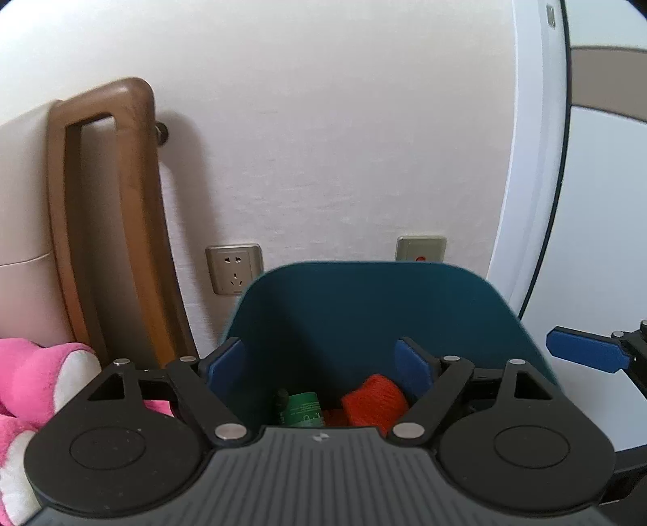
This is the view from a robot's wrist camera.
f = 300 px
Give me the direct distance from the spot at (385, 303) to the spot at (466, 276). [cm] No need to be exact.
The distance separating the spot at (385, 303) and the spot at (466, 276) is roughly 9cm.

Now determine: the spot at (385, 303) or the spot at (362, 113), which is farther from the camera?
Of the pair the spot at (385, 303) and the spot at (362, 113), the one farther out is the spot at (362, 113).

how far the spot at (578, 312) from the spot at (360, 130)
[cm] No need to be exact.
Taking depth into account, the spot at (578, 312) and the spot at (360, 130) are 41cm apart.

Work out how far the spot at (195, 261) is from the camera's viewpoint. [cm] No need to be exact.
The spot at (195, 261) lies at roughly 43cm from the camera.

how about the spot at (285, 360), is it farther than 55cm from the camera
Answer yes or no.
no

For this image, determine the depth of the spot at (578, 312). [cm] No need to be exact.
Measured from the camera, the spot at (578, 312) is 32cm away.

